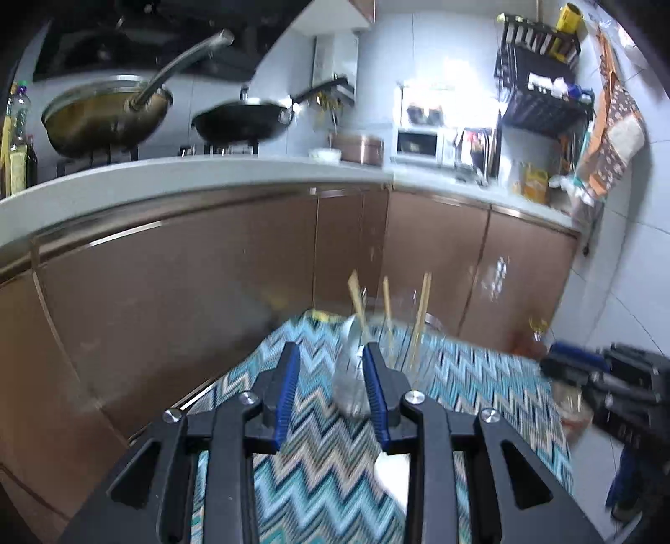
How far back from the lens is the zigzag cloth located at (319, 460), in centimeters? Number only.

27.2

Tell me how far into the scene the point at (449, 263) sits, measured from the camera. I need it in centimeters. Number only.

105.7

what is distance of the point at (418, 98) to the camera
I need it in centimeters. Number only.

130.9

